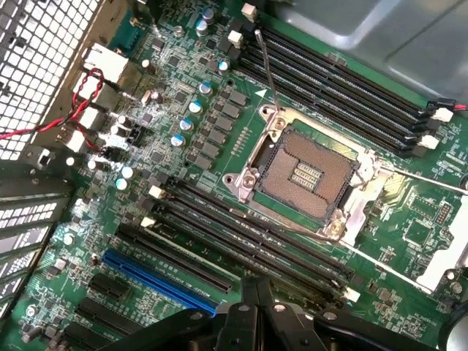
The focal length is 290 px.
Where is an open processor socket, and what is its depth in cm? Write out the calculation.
Location: (307, 175)
Endpoints: (269, 157), (342, 194)
Span in pixels = √((342 − 269)² + (194 − 157)²) = 82 px
True span ≈ 5.9 cm
Depth = focal length × true span / span in pixels = 290 × 5.9 / 82 = 20.9 cm
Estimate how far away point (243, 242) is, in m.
0.21
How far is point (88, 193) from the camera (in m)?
0.21
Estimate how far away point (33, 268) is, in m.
0.21
